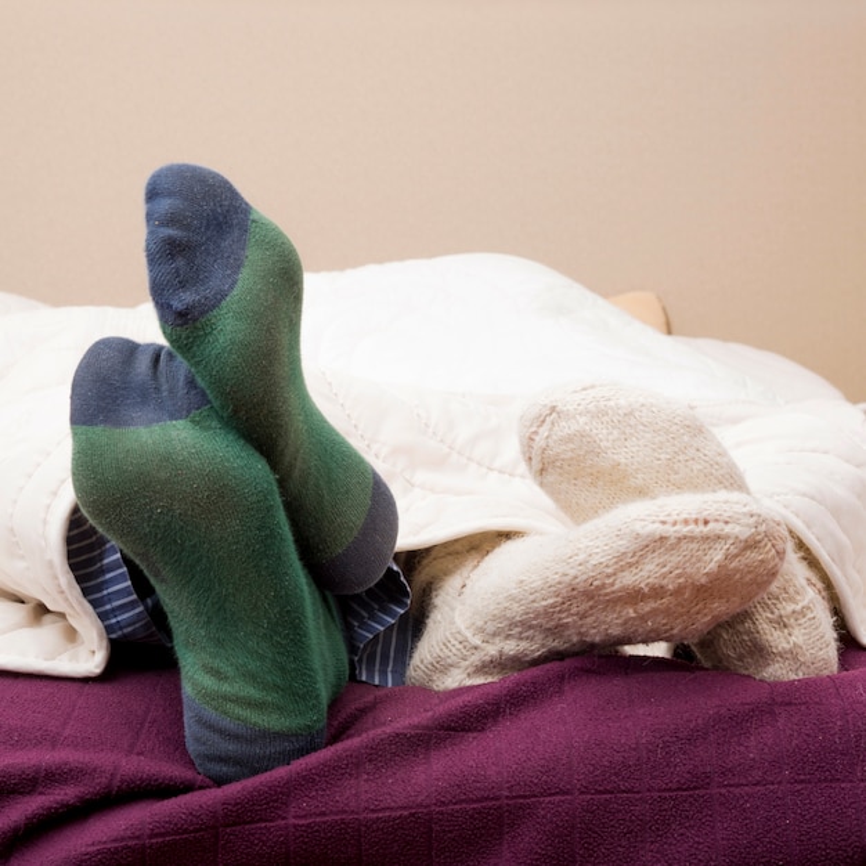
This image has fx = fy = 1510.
**Question:** Work out how far the cream knitted sock seen at (591, 584) is from the camera's viewpoint. Measure in centimetres.
**Answer:** 92.5 centimetres

